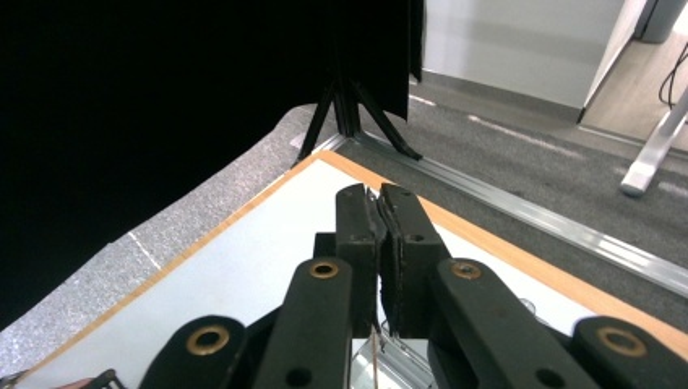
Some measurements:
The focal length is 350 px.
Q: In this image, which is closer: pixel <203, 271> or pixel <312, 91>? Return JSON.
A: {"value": "pixel <203, 271>"}
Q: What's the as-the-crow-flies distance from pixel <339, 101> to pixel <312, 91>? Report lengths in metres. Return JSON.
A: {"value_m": 0.13}
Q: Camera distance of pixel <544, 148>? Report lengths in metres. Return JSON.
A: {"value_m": 1.42}
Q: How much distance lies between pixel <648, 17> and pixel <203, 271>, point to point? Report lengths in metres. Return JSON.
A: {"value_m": 2.23}
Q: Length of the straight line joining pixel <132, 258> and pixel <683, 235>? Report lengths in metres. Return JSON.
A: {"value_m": 1.90}
